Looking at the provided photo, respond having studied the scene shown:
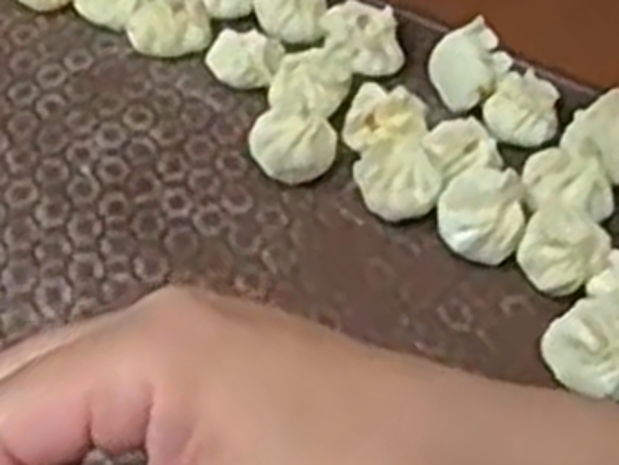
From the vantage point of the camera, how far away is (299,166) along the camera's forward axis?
1.543 ft

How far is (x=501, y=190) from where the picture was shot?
0.448 meters

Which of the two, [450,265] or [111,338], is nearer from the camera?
[111,338]

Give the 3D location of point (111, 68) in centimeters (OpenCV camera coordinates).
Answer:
(-7.9, -6.6, 53.0)

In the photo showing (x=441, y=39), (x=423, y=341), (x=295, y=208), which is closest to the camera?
(x=423, y=341)

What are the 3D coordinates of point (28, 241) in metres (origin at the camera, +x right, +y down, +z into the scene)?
(-0.096, 0.003, 0.454)

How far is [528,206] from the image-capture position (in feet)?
1.527

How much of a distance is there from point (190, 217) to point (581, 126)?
0.146 metres

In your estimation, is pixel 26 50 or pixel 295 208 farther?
pixel 26 50

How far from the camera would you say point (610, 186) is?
0.473 meters

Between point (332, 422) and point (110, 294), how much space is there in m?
0.199

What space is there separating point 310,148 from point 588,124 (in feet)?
0.337

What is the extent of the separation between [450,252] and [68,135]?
15.1cm

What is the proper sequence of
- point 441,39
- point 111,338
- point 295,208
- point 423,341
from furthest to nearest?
point 441,39 → point 295,208 → point 423,341 → point 111,338

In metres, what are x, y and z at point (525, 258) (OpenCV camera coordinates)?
(0.073, 0.009, 0.446)

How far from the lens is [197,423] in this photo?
254 millimetres

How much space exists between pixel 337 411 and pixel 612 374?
0.176 meters

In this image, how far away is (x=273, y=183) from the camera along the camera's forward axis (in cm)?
47.8

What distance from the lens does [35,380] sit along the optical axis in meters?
0.261

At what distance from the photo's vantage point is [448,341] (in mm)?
431

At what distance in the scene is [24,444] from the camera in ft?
0.850
